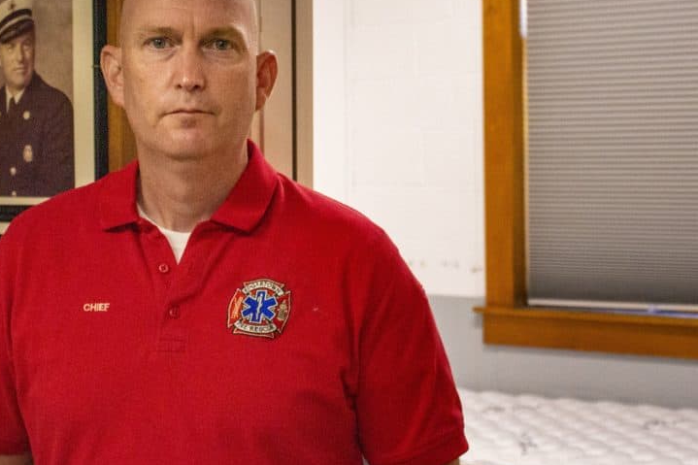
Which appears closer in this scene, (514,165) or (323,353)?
(323,353)

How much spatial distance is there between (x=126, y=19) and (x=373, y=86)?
2.93 meters

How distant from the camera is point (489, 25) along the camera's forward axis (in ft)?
13.0

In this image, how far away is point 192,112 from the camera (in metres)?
1.26

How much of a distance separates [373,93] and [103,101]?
2.45m

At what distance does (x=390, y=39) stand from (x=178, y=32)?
296cm

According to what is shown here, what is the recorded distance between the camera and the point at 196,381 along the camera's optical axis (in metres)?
1.21

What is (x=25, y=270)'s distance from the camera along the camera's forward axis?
134 cm

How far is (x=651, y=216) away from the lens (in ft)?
12.7

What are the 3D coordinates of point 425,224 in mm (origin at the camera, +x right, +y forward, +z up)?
(310, 4137, 32)

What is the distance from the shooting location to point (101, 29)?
6.02 feet

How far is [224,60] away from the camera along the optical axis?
1.29 meters

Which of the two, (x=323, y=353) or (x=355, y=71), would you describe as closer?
(x=323, y=353)

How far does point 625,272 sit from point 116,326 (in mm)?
3000

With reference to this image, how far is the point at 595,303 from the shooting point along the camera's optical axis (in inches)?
157

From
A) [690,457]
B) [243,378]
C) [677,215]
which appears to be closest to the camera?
[243,378]

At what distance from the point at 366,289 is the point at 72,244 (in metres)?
0.41

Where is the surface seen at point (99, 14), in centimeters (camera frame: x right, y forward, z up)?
(-46, 183, 40)

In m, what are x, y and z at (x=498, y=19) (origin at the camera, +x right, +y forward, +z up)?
(0.58, 3.95, 0.82)

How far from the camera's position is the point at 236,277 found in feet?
4.18

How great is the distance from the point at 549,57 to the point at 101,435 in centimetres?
313

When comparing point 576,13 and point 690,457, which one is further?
point 576,13

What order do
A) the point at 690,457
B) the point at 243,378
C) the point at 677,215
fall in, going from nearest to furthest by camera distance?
the point at 243,378
the point at 690,457
the point at 677,215
